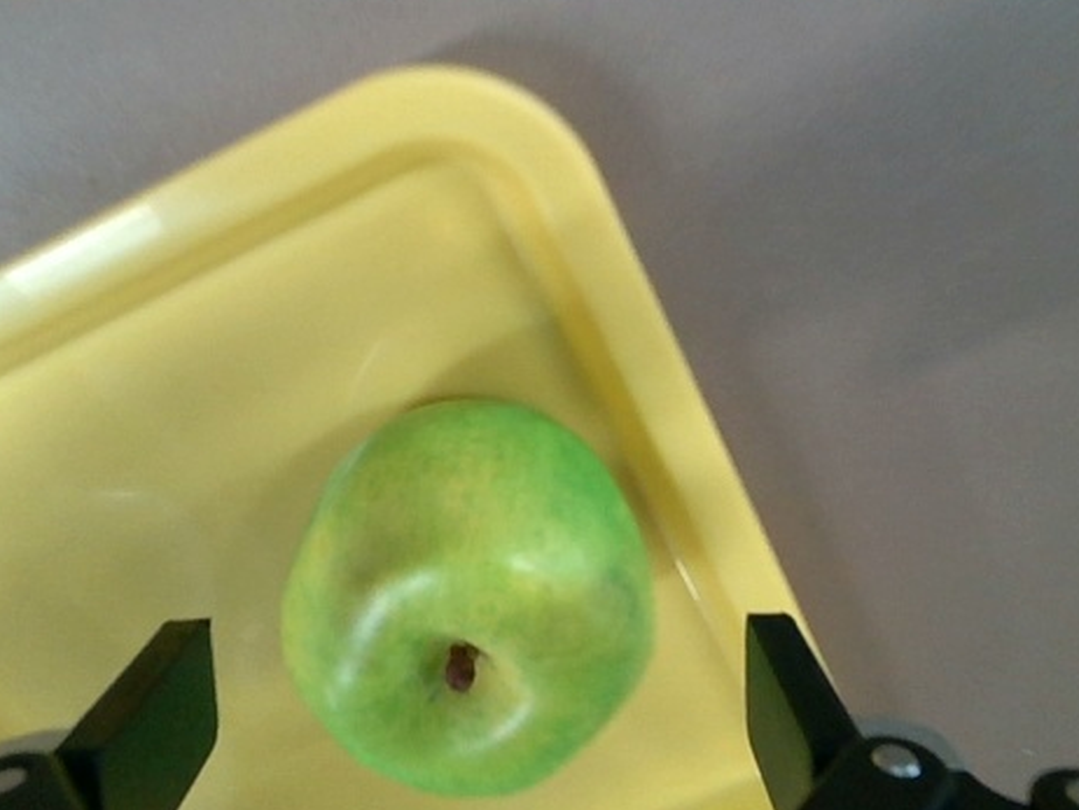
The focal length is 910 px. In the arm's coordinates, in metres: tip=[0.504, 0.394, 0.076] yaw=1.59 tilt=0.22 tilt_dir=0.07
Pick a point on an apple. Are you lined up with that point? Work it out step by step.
Apple: at (470, 594)
Where the gripper would land: (482, 595)
Gap right in the picture ~ -0.003 m
Gap up in the picture ~ 0.000 m
Picture right, in the arm's axes = (cos(yaw), sin(yaw)) = (cos(1.59), sin(1.59)) = (-0.019, 1.000)
Picture up, in the arm's axes = (-sin(yaw), cos(yaw)) = (-1.000, -0.019)
Move = gap right * picture right + gap up * picture up = -0.003 * (-0.019, 1.000) + 0.000 * (-1.000, -0.019) = (0.000, -0.003) m
New position = tip + move = (0.504, 0.394) + (0.000, -0.003) = (0.504, 0.391) m
Distance to move = sqrt(0.000**2 + (-0.003)**2) = 0.003 m
Lined up (within 0.02 m)? 0.003 < 0.02, so yes
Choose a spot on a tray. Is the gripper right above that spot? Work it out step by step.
Tray: at (68, 489)
Where the gripper would land: (482, 595)
Gap right in the picture ~ -0.110 m
Gap up in the picture ~ -0.010 m, after correcting for the viewing angle (in raw pixels, the point is above the landing spot)
Picture right, in the arm's axes = (cos(yaw), sin(yaw)) = (cos(1.59), sin(1.59)) = (-0.019, 1.000)
Picture up, in the arm's axes = (-sin(yaw), cos(yaw)) = (-1.000, -0.019)
Move = gap right * picture right + gap up * picture up = -0.110 * (-0.019, 1.000) + (-0.010) * (-1.000, -0.019) = (0.012, -0.110) m
New position = tip + move = (0.504, 0.394) + (0.012, -0.110) = (0.516, 0.284) m
Distance to move = sqrt(0.012**2 + (-0.110)**2) = 0.111 m
Lined up (within 0.02 m)? 0.111 >= 0.02, so no
